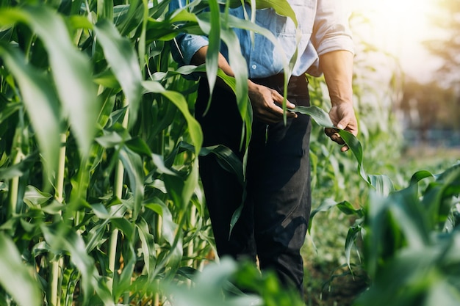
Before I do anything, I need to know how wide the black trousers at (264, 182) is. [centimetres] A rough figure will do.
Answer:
35 centimetres
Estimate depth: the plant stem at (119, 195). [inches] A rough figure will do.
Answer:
93 inches
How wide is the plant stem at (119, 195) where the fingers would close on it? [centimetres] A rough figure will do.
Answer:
2 centimetres
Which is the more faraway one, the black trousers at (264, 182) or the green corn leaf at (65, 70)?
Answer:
the black trousers
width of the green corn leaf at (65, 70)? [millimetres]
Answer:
76 millimetres
